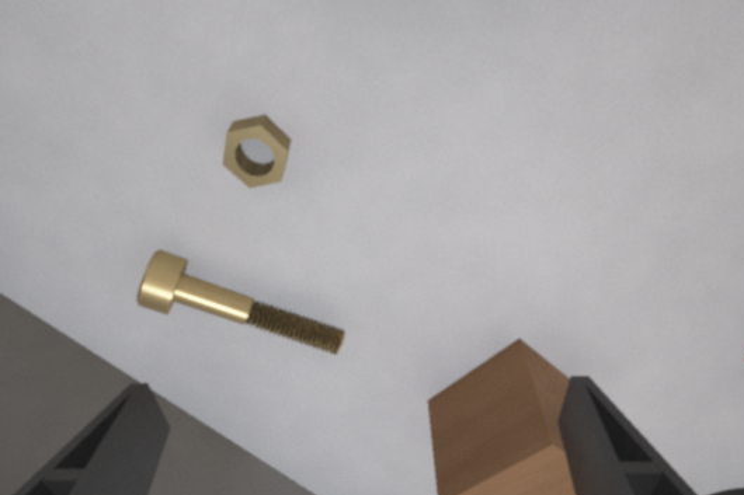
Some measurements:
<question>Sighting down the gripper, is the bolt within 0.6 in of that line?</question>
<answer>No.</answer>
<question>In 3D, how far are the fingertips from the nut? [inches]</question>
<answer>~2.3 in.</answer>
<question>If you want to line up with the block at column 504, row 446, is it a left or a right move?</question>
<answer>Right.</answer>
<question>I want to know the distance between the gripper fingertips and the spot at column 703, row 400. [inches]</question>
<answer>~5.4 in.</answer>
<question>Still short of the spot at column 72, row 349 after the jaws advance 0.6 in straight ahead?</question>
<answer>Yes.</answer>
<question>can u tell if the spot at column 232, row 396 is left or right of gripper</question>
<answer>Left.</answer>
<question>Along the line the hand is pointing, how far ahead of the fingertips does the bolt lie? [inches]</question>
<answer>~1.3 in.</answer>
